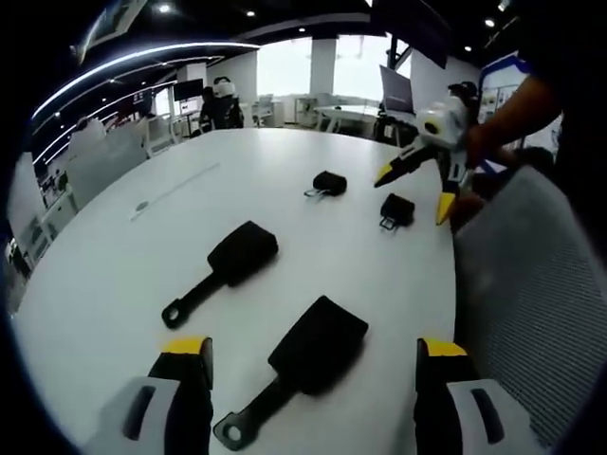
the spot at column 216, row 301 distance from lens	18 cm
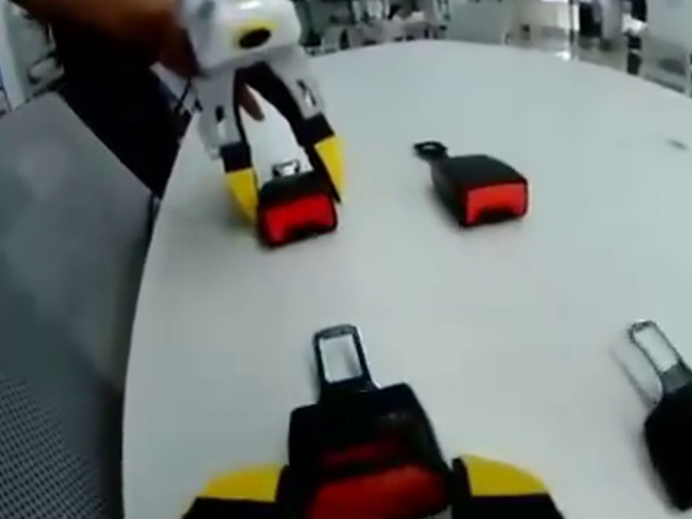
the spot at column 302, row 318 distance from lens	19 cm
